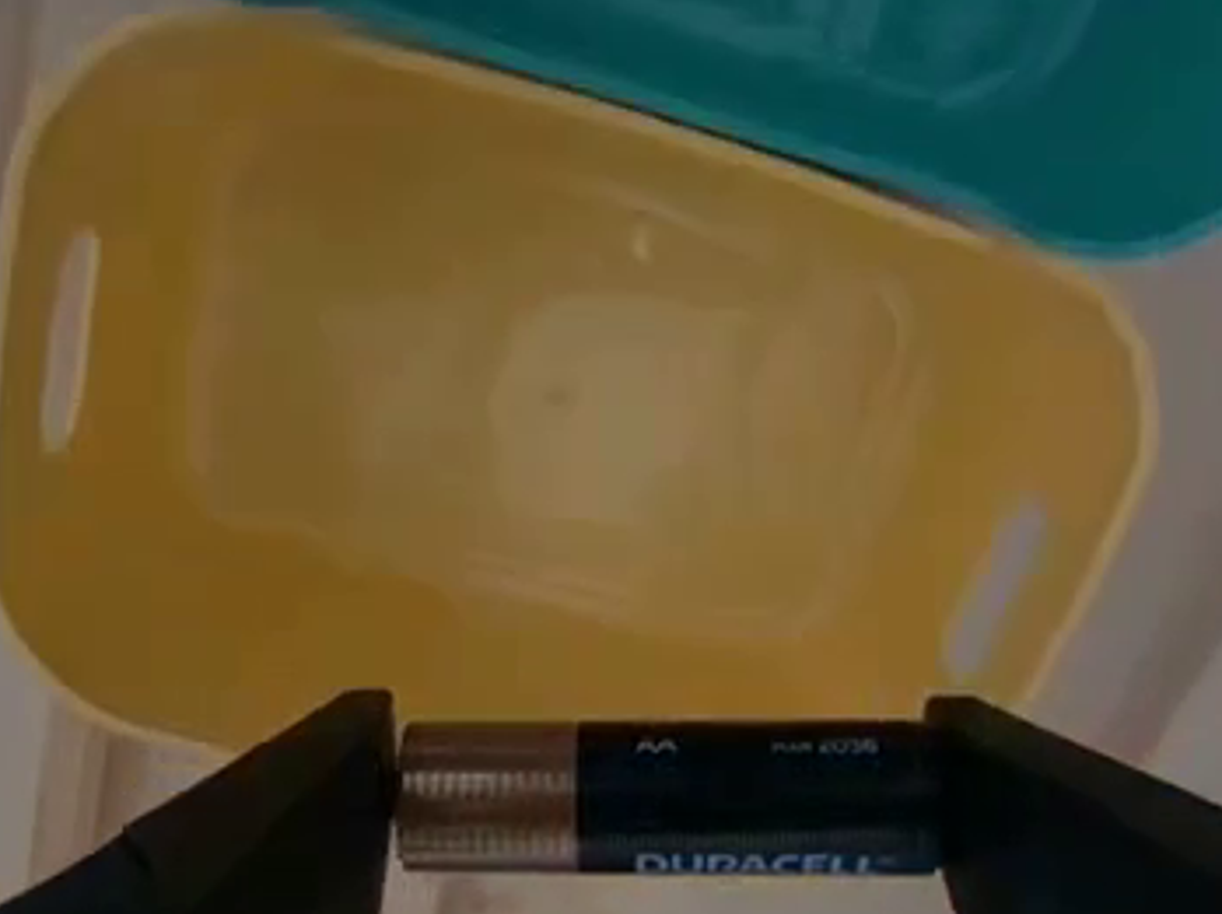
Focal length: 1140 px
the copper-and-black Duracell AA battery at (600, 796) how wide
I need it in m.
0.013 metres

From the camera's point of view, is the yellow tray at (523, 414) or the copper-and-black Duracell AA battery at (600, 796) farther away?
the yellow tray

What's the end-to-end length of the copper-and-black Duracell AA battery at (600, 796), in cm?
4.7 centimetres

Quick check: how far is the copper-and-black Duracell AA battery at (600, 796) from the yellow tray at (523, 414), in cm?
11.8 centimetres

